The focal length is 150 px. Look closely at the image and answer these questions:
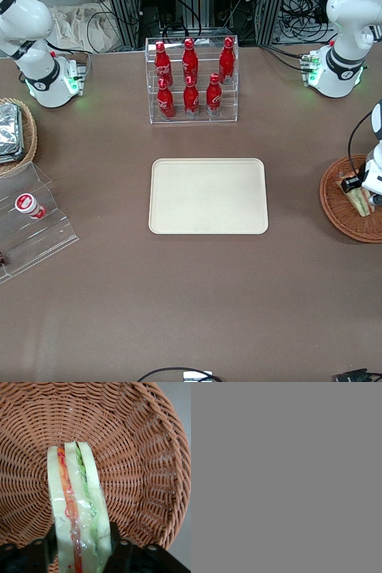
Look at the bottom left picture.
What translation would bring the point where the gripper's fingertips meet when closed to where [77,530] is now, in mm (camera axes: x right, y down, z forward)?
(-6, -9, -30)

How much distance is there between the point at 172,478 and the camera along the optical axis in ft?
0.534

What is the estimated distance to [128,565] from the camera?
3.32 inches

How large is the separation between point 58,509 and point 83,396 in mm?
133

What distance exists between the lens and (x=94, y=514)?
0.458 feet

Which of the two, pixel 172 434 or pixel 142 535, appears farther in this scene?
pixel 142 535

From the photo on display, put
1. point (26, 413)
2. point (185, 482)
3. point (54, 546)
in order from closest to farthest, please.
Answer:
point (54, 546) < point (185, 482) < point (26, 413)

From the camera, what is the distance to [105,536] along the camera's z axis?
13.5 centimetres

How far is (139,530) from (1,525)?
19.4cm

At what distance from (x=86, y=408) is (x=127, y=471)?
0.093 metres

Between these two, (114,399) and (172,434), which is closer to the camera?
(172,434)

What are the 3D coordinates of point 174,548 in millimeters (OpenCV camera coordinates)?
(123, 110, 235)

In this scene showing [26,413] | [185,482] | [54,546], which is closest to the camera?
[54,546]

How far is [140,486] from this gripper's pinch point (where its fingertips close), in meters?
0.089

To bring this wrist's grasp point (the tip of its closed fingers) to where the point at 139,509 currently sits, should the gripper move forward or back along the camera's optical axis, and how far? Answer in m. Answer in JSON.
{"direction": "forward", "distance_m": 0.045}

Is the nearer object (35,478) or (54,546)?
(54,546)

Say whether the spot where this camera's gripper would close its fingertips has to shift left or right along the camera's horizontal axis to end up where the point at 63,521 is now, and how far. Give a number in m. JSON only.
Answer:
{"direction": "left", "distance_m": 0.018}

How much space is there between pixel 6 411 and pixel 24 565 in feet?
0.579

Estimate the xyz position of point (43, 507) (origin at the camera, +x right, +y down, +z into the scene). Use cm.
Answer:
(-7.3, 4.2, 21.6)

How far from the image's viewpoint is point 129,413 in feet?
0.569

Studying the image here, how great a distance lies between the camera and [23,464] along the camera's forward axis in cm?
20.6

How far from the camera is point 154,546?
105mm

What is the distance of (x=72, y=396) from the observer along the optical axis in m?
0.186

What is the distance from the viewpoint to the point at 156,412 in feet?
0.478

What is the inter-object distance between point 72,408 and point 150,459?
112 mm

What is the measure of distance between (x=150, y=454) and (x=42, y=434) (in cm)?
13.5

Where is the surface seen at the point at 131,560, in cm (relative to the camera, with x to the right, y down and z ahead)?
(2.2, 5.1, 9.4)
